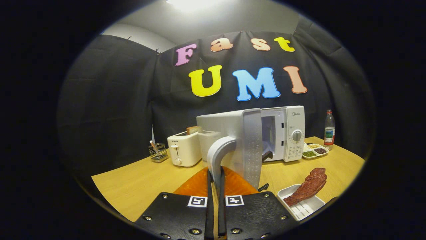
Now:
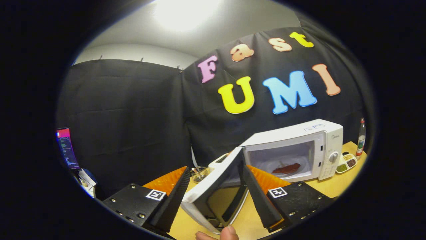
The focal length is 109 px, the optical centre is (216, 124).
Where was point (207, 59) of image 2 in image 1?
[187, 46]
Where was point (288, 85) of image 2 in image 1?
[255, 78]
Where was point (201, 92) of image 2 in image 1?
[172, 74]
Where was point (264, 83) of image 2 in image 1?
[233, 73]
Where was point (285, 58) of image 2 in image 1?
[260, 56]
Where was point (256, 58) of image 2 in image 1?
[232, 52]
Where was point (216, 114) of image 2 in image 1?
[181, 96]
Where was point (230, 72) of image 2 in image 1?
[205, 60]
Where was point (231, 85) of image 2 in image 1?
[202, 70]
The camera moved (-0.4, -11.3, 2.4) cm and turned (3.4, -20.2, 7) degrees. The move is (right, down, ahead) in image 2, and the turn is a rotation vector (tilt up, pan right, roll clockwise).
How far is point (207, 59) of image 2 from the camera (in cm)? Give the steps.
Match in image 1: (187, 46)
Lens distortion: too large to triangulate
Depth ≈ 101.8 cm
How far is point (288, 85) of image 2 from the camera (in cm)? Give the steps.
Match in image 1: (255, 78)
Lens distortion: too large to triangulate
Depth ≈ 60.2 cm
